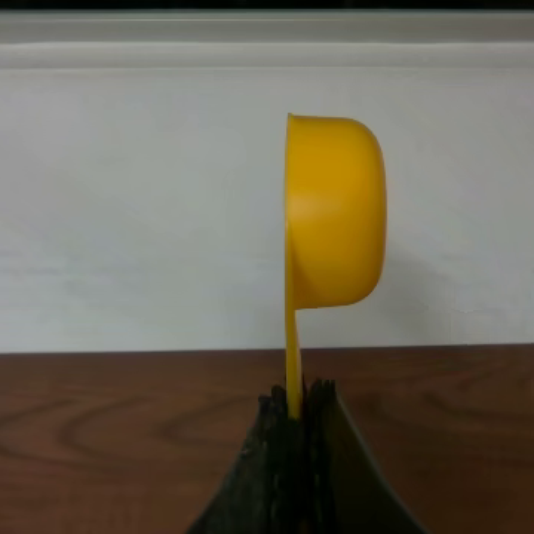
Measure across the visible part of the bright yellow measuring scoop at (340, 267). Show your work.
True size ≈ 2.2 cm
Edge pixels: (285, 267), (380, 267)
Apparent size = 380 - 285 = 95 px
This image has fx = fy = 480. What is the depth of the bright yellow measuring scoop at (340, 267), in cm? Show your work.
Distance from the camera = focal length * true size / apparent size = 480 * 2.2 / 95 = 11.1 cm
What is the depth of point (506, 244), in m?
0.502
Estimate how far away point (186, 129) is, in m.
0.405
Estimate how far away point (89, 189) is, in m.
0.439
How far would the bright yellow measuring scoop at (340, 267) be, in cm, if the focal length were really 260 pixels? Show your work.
Distance from the camera = focal length * true size / apparent size = 260 * 2.2 / 95 = 6.0 cm
